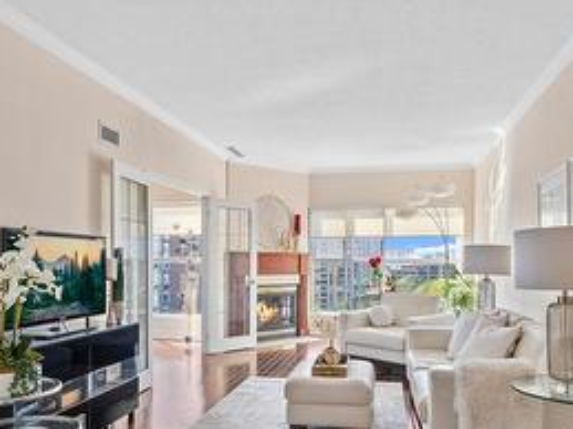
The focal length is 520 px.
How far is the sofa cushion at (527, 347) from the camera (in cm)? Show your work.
Edges: (534, 321), (534, 367)
Physical size ≈ 29.9 cm
Size in the image = 367 - 321 = 46 px
Distance from the camera = focal length · physical size / size in the image = 520 · 29.9 / 46 = 338.0 cm
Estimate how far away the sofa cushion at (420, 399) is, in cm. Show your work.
Edges: (423, 369), (422, 421)
Physical size ≈ 36.0 cm
Size in the image = √((423 - 422)² + (421 - 369)²) = 52 px
Distance from the camera = focal length · physical size / size in the image = 520 · 36.0 / 52 = 360.0 cm
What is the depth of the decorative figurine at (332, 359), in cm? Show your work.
Edges: (311, 368), (348, 368)
Physical size ≈ 28.5 cm
Size in the image = 348 - 311 = 37 px
Distance from the camera = focal length · physical size / size in the image = 520 · 28.5 / 37 = 400.5 cm
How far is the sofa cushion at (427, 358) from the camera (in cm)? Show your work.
Edges: (406, 360), (449, 360)
Physical size ≈ 39.4 cm
Size in the image = 449 - 406 = 43 px
Distance from the camera = focal length · physical size / size in the image = 520 · 39.4 / 43 = 476.5 cm
